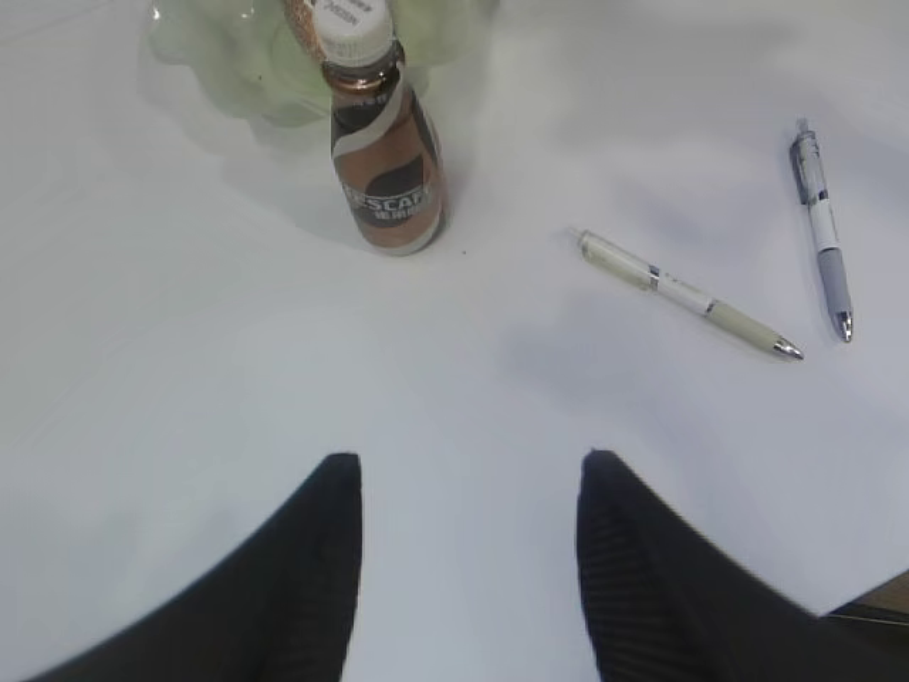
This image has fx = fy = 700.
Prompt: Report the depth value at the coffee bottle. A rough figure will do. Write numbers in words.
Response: thirteen inches

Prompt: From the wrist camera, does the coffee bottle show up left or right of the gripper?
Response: left

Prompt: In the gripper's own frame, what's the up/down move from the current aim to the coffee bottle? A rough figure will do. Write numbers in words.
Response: one inch up

